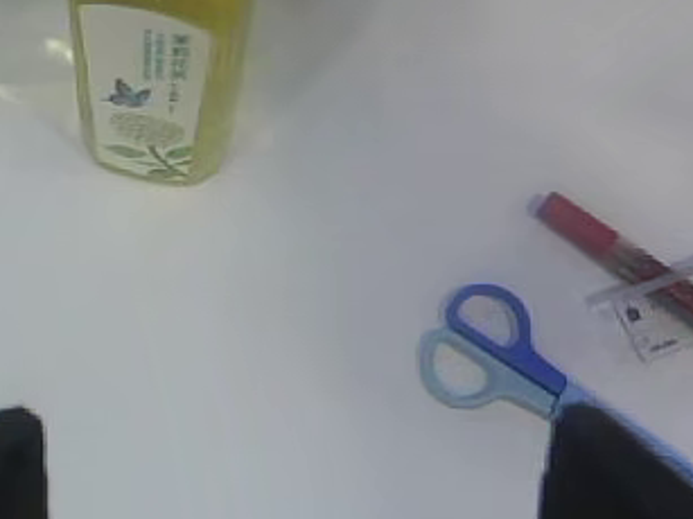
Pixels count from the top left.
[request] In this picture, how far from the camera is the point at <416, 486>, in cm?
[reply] 43.1cm
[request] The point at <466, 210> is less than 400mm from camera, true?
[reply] no
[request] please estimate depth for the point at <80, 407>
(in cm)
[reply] 42.0cm
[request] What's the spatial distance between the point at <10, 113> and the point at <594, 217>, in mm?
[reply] 250mm
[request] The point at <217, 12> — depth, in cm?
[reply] 34.5cm
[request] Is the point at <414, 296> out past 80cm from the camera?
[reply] no
